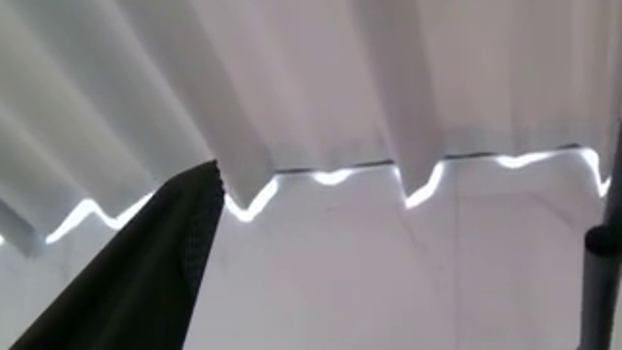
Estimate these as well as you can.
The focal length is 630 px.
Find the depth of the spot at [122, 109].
132.2 cm
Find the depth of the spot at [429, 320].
119.2 cm
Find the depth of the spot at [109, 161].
147.7 cm
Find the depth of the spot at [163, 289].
18.9 cm
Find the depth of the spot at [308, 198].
148.6 cm
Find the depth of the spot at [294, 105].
134.9 cm
